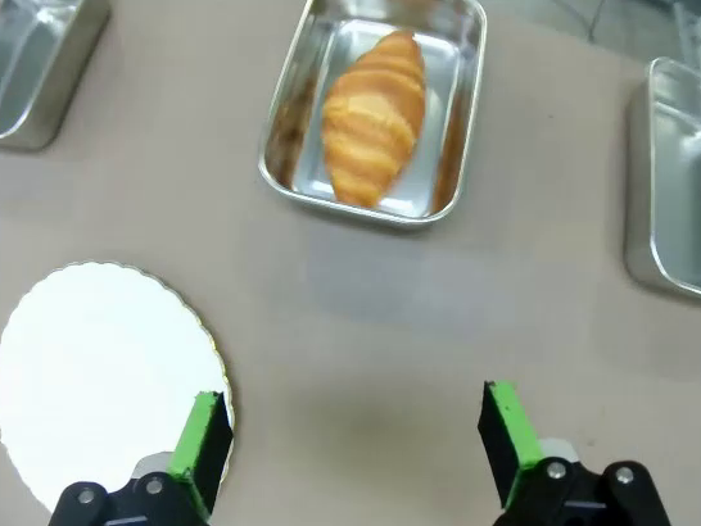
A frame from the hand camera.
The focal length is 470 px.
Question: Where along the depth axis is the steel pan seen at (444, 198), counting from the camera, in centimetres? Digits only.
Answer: 30

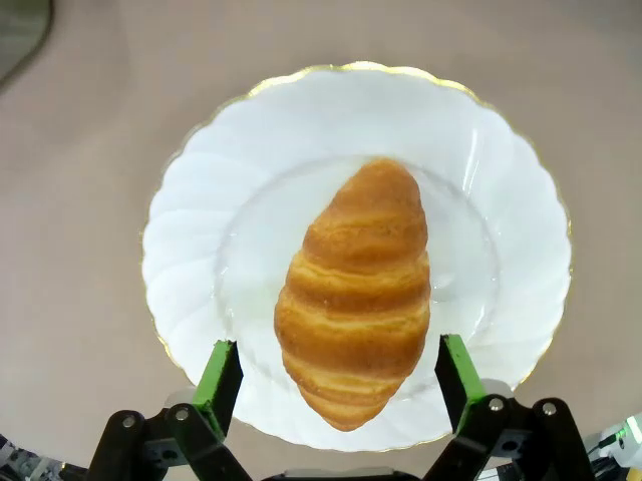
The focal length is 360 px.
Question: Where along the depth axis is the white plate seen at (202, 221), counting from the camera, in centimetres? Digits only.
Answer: 16

